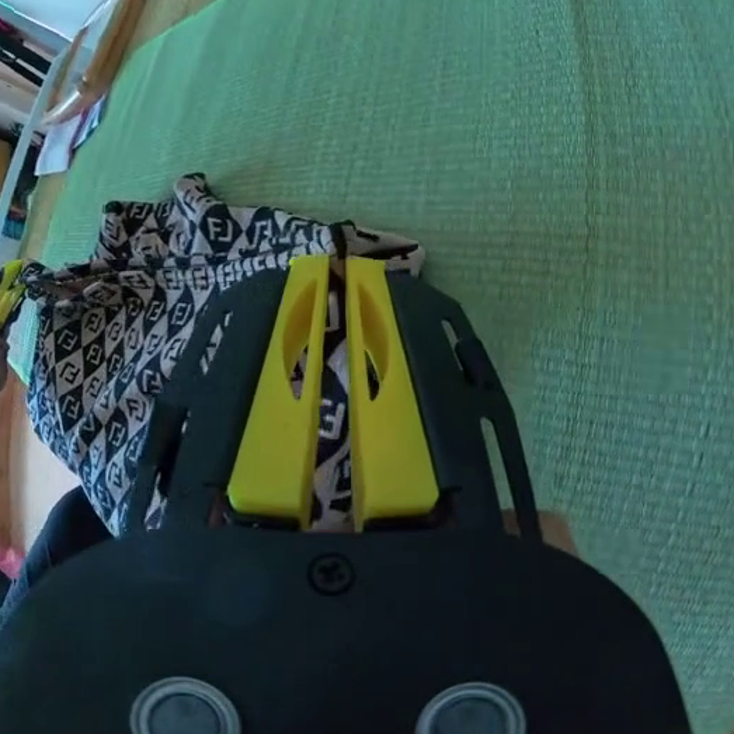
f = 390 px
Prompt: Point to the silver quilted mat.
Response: Silver quilted mat not found.

Prompt: Give a pixel on the dress, and its distance along the optical axis in cm.
Response: column 118, row 330, 48 centimeters

